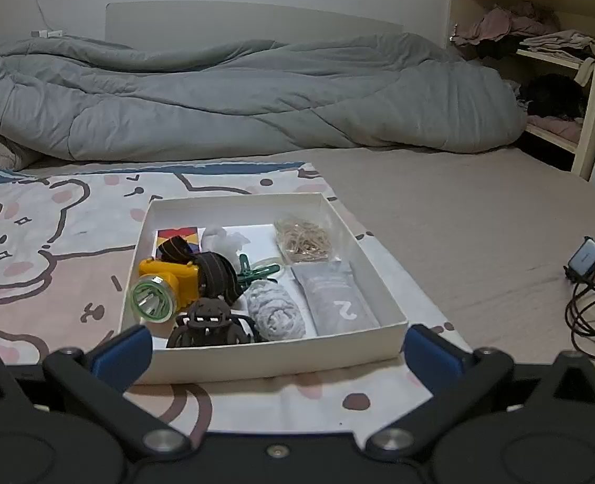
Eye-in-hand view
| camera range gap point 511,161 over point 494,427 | 1009 millimetres |
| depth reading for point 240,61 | 1147 millimetres |
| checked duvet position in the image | not visible |
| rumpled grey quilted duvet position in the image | 221,98 |
